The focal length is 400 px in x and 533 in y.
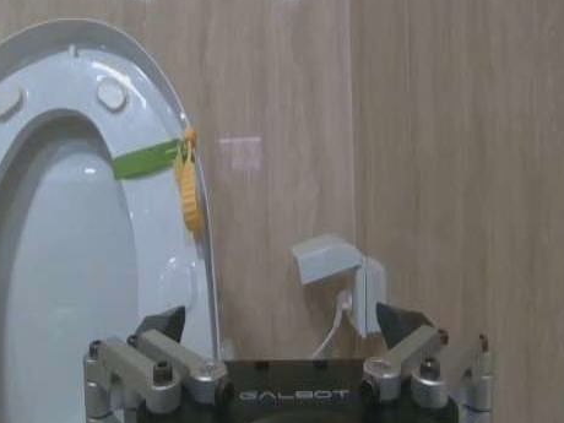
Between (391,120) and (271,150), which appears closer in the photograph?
(391,120)

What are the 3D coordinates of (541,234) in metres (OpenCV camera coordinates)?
(0.244, 0.016, 0.381)

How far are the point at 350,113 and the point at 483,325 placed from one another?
0.450m

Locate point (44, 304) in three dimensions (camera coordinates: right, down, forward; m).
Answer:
(-0.302, 0.089, 0.492)

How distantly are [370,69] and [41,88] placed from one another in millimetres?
571

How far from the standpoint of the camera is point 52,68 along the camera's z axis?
50.9 centimetres

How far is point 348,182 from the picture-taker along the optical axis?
0.824m

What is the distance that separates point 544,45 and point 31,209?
597 millimetres

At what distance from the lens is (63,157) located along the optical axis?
517 mm

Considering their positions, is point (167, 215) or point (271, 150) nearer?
point (167, 215)

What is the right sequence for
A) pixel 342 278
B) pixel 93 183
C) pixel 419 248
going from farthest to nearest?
pixel 342 278, pixel 419 248, pixel 93 183

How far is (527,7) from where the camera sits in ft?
1.266

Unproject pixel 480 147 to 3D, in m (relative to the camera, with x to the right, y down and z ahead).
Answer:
(0.230, -0.056, 0.466)

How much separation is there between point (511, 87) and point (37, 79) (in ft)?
1.846

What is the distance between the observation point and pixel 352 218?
82.4cm

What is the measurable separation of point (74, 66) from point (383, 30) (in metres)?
0.515

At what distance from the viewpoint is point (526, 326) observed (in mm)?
405

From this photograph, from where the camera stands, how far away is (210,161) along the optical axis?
2.585ft

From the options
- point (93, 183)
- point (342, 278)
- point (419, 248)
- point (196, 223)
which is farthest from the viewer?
point (342, 278)

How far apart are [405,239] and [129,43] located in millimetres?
481

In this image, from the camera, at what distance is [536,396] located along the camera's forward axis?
0.395 metres

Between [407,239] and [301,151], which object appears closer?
[407,239]

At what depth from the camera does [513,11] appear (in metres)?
0.404
